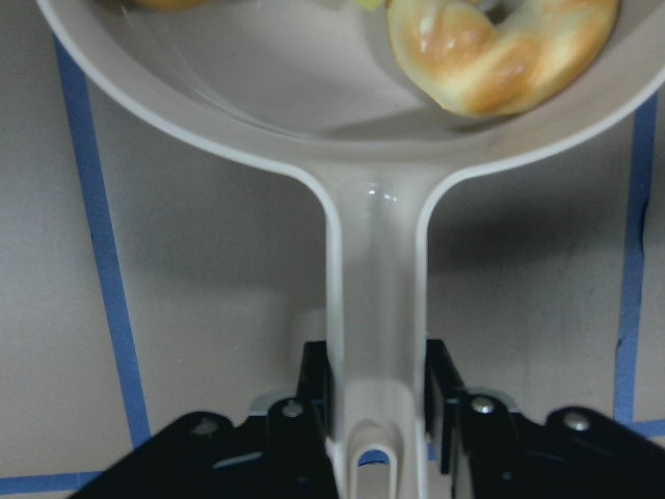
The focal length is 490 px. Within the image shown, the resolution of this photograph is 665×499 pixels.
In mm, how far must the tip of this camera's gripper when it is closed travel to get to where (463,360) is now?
89

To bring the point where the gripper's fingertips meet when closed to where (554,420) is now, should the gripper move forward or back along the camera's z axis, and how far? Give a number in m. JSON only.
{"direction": "back", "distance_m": 0.053}

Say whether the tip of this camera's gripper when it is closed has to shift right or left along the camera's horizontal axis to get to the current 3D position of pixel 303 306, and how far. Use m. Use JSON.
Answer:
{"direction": "left", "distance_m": 0.029}

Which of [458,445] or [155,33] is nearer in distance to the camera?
[458,445]

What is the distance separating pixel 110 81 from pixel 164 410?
0.16 meters

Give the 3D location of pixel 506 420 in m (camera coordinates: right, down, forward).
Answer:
(0.035, 0.037, 0.104)

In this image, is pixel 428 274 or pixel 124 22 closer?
pixel 124 22

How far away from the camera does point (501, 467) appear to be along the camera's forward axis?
8.0 centimetres

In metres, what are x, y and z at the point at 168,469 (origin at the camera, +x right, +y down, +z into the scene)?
(-0.032, 0.041, 0.089)

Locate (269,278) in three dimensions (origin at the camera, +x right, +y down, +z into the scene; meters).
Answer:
(-0.032, 0.013, 0.220)

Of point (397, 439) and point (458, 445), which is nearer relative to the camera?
point (458, 445)

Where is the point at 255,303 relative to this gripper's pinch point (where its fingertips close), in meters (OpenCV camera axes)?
(-0.051, -0.014, 0.063)

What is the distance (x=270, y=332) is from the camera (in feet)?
0.74

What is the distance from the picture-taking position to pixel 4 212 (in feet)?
0.68

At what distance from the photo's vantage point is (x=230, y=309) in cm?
22.2

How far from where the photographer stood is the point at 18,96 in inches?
7.77

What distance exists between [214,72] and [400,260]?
107 mm

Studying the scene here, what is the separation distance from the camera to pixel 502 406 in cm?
10.9

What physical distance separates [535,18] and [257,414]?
0.16 meters

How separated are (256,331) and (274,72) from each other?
114mm

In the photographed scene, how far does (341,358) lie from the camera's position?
142 millimetres

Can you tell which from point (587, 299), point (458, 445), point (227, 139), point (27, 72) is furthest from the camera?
point (587, 299)

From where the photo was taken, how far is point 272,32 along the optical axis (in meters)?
0.19

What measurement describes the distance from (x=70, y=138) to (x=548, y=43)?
0.19m

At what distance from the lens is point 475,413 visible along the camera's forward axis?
10.8 centimetres

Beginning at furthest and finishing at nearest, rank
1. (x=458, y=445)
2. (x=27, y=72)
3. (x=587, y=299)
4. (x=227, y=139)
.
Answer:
1. (x=587, y=299)
2. (x=27, y=72)
3. (x=227, y=139)
4. (x=458, y=445)

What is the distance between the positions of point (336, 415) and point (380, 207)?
0.206ft
